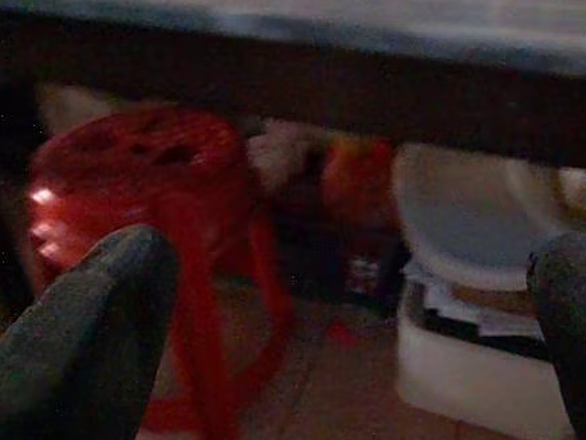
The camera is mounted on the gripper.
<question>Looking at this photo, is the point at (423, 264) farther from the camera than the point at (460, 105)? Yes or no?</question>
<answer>Yes</answer>
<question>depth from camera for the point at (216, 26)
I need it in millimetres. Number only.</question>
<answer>376</answer>
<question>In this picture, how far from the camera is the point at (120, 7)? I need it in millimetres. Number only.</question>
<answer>396</answer>
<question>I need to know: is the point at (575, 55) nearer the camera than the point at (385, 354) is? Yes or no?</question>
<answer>Yes</answer>
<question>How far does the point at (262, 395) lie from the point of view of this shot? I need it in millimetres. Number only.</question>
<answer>929</answer>
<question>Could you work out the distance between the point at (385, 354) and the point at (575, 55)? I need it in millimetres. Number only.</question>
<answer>754</answer>
